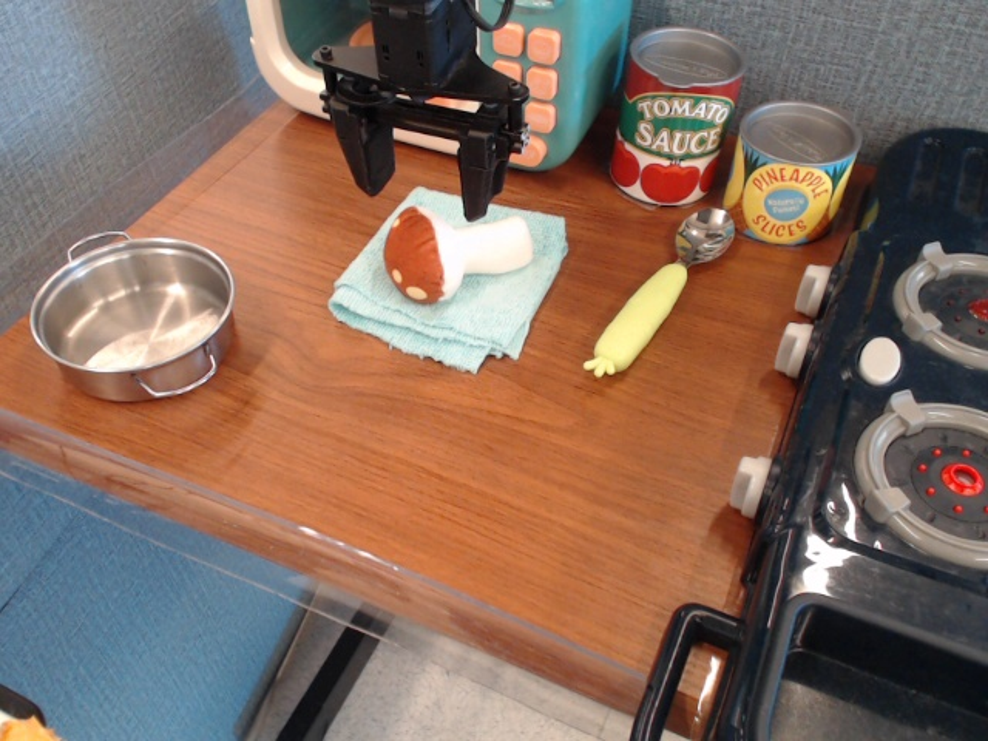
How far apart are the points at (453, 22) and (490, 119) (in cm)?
4.3
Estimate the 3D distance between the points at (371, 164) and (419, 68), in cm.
6.8
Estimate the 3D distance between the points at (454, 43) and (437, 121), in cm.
3.4
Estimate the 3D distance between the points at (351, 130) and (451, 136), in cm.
4.8
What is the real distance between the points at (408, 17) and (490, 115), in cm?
5.4
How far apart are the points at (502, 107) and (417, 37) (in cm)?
4.9
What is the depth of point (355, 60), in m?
0.421
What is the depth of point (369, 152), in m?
0.447
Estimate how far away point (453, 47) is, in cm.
40.6
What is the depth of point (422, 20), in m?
0.379
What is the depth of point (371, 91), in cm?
43.6
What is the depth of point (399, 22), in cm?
38.4
